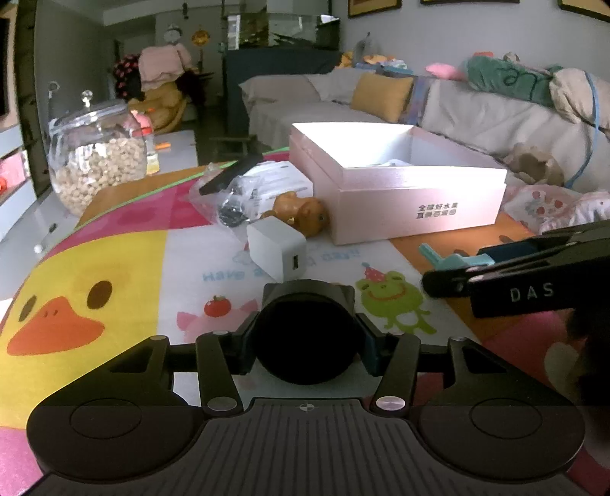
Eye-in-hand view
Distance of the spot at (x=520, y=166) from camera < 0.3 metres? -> no
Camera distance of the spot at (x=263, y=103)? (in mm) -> 1799 millimetres
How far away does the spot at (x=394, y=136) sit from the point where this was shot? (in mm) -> 391 millimetres
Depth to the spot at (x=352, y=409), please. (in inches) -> 2.3 inches
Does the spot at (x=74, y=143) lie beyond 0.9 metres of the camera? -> no
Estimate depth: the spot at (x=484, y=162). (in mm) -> 273 millimetres
